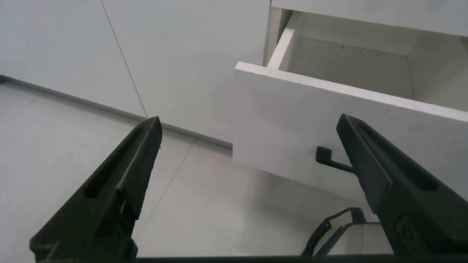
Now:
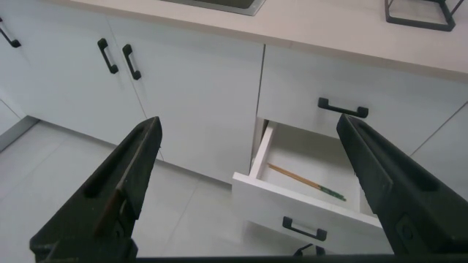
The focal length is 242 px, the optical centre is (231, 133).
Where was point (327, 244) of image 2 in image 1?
hidden
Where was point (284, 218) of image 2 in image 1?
[319, 148]
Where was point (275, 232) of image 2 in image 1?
[291, 204]
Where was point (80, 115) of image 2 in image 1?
[39, 56]
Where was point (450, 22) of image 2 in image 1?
out of view
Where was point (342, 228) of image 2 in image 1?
[423, 152]
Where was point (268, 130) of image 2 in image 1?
[285, 30]
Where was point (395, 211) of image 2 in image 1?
on the gripper
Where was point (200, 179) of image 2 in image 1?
[194, 142]
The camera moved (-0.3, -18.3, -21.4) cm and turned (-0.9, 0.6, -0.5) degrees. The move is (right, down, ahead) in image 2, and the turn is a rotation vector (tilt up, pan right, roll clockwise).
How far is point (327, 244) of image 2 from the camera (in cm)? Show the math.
In image 1: hidden, so can't triangulate
Depth ≈ 59.7 cm
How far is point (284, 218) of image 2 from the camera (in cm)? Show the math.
In image 1: (319, 148)
Lens distortion: small
Without the rotation = (319, 148) rotated by (0.9, -0.6, 0.5) degrees = (316, 145)
Disparity in y = 145 − 218 = -73 px
Pixels from centre = 145 − 133 = 12 px
Depth = (focal length × move down − pixels from centre × move ahead) / disparity = (242 × (-18.3) − 12 × (-21.4)) / (-73) = (-4428.6 − (-256.8)) / (-73) = -4171.8 / (-73) = 57.1 cm
